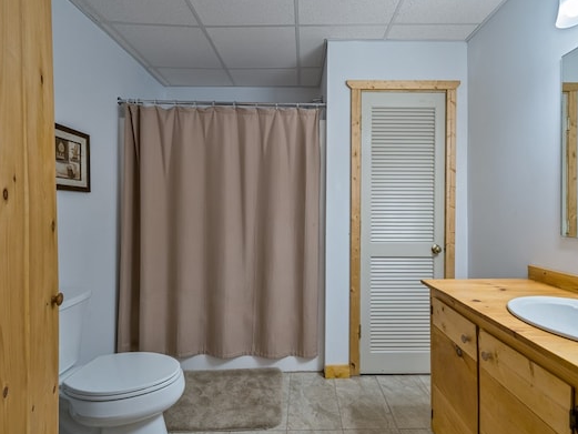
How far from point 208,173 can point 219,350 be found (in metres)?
1.28

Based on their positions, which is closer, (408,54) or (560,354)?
(560,354)

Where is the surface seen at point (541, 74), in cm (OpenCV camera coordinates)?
(124, -70, 138)

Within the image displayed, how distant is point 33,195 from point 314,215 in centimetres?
165

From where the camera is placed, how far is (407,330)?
6.88 feet

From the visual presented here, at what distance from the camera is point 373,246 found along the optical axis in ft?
6.90

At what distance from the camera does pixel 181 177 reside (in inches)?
85.1

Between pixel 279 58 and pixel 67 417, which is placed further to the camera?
pixel 279 58

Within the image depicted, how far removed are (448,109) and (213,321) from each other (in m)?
2.28

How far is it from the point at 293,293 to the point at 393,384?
3.00 ft

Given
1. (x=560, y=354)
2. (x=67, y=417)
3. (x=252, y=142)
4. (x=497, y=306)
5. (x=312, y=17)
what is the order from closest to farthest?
(x=560, y=354), (x=497, y=306), (x=67, y=417), (x=312, y=17), (x=252, y=142)

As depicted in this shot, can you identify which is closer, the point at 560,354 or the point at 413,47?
the point at 560,354

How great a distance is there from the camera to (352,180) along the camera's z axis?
208 centimetres

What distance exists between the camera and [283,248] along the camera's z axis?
7.04 feet

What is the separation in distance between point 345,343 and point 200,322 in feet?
3.47

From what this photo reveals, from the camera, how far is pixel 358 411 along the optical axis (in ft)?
5.75

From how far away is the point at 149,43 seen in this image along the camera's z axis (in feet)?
7.17

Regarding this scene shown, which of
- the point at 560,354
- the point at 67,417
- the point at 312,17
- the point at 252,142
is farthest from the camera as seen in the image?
the point at 252,142

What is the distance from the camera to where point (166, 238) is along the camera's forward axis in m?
2.18

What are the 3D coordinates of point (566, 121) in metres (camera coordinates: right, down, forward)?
(1.24, -0.42, 1.25)

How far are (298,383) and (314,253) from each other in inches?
35.3

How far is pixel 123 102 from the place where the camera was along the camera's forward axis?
218 cm

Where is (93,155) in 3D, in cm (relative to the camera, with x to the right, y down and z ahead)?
(-125, -39, 198)
